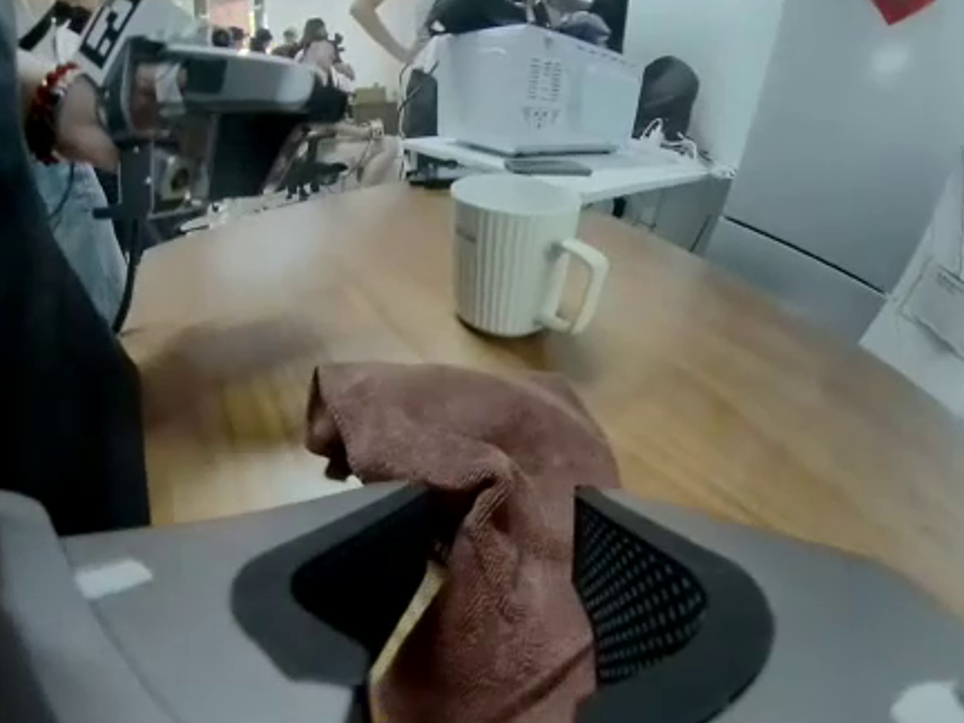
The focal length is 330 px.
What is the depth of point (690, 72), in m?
0.936
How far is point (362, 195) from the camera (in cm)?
50.2
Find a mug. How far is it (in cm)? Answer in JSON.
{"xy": [518, 226], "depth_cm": 19.7}
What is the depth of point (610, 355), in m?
0.244
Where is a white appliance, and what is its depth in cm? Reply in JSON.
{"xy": [518, 88], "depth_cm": 57.6}
